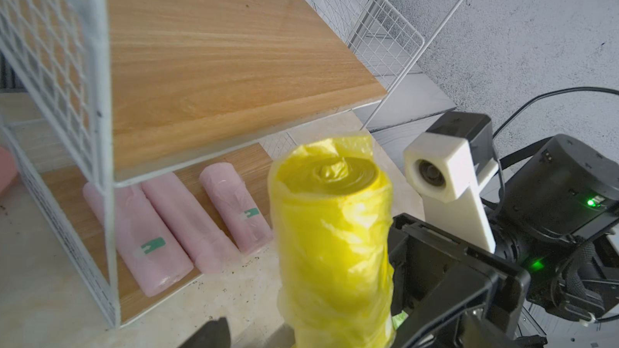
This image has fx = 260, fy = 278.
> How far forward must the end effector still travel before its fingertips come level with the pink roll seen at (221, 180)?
around 262 millimeters
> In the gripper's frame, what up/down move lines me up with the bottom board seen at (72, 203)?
down: 64 millimeters
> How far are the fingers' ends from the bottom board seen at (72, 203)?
around 361 millimeters
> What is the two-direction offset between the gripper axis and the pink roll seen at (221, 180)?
left: 166 millimeters, down: 76 millimeters
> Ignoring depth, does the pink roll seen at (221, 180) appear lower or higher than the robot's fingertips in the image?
higher
